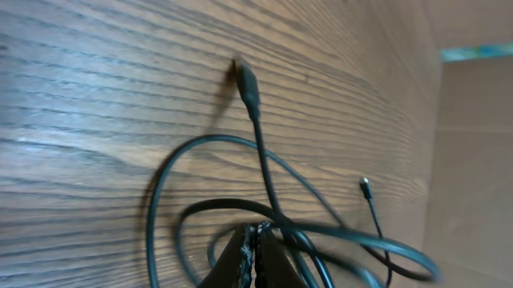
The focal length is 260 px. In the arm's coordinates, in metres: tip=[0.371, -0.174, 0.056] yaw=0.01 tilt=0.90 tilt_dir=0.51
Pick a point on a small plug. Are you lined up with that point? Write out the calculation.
Small plug: pixel (364, 181)
Spot straight below the gripper: (162, 199)
Error right in the picture ~ 0.301 m
Error up in the picture ~ -0.034 m (measured in the arm's xy plane; from this camera angle, the point appears above the landing spot)
Picture right, in the arm's axes = (cos(yaw), sin(yaw)) = (cos(0.01), sin(0.01)) = (1.000, 0.010)
Picture up, in the arm's axes = (-sin(yaw), cos(yaw)) = (-0.010, 1.000)
Move = error right * picture right + error up * picture up = 0.301 * (1.000, 0.010) + (-0.034) * (-0.010, 1.000) = (0.301, -0.031) m
New position = tip + move = (0.371, -0.174) + (0.301, -0.031) = (0.672, -0.205) m
Length of the move = sqrt(0.301**2 + (-0.031)**2) = 0.303 m
Lined up (within 0.02 m)? 0.303 >= 0.02, so no
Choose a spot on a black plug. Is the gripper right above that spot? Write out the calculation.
Black plug: pixel (244, 76)
Spot straight below the gripper: (162, 199)
Error right in the picture ~ 0.053 m
Error up in the picture ~ 0.072 m
Picture right, in the arm's axes = (cos(yaw), sin(yaw)) = (cos(0.01), sin(0.01)) = (1.000, 0.010)
Picture up, in the arm's axes = (-sin(yaw), cos(yaw)) = (-0.010, 1.000)
Move = error right * picture right + error up * picture up = 0.053 * (1.000, 0.010) + 0.072 * (-0.010, 1.000) = (0.052, 0.073) m
New position = tip + move = (0.371, -0.174) + (0.052, 0.073) = (0.423, -0.101) m
Length of the move = sqrt(0.052**2 + 0.073**2) = 0.090 m
Lined up (within 0.02 m)? 0.090 >= 0.02, so no
